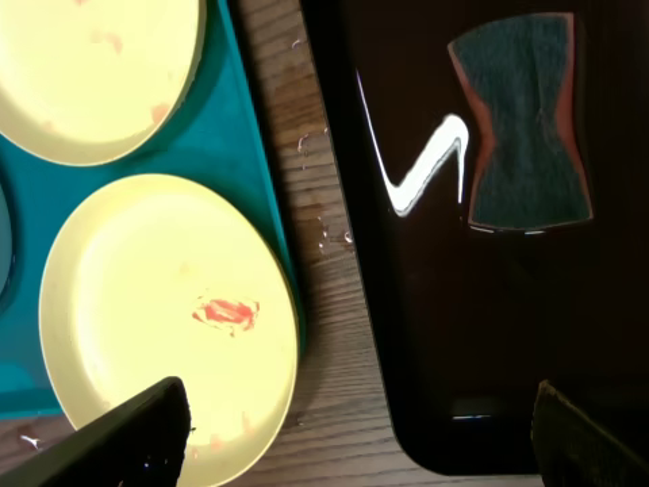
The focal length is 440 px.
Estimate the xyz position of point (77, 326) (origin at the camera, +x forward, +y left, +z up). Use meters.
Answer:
(0.306, 0.165, -0.056)

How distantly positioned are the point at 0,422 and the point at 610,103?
486 mm

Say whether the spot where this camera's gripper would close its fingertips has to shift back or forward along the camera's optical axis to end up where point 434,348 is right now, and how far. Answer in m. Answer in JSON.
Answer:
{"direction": "forward", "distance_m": 0.141}

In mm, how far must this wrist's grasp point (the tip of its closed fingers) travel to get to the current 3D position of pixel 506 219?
151

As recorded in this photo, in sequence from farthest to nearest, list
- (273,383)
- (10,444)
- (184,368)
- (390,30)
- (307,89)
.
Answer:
(10,444), (184,368), (273,383), (307,89), (390,30)

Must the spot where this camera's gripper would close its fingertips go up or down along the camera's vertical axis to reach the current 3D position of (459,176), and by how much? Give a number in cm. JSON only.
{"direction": "up", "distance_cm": 6.8}

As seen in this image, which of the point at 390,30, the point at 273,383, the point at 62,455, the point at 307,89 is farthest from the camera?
the point at 273,383

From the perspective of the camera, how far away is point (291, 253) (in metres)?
0.255

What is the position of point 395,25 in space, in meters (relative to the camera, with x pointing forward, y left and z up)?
(0.215, -0.035, 0.109)

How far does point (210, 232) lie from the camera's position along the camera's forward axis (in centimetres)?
26.2

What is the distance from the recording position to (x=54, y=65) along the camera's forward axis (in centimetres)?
28.5

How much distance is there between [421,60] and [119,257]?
0.719 feet

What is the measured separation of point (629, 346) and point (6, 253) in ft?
1.322

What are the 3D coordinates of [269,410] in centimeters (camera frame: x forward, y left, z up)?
(26.1, 3.2, -9.8)

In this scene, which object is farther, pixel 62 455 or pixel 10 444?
pixel 10 444

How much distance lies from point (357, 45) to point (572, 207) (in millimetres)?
134

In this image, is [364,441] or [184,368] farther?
[184,368]

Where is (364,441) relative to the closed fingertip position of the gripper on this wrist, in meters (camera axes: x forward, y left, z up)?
(0.170, -0.017, -0.086)

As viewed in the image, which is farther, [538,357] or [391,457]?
[391,457]

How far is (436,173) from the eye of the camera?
0.220 metres

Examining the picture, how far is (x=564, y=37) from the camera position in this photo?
18.4cm

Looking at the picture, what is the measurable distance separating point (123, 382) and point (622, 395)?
0.299 meters

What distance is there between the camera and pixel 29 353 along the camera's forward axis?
35.0 centimetres

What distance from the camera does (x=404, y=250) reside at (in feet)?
0.762

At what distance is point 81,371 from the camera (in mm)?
306

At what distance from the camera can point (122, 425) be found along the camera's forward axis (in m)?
0.073

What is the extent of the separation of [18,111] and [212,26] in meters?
0.143
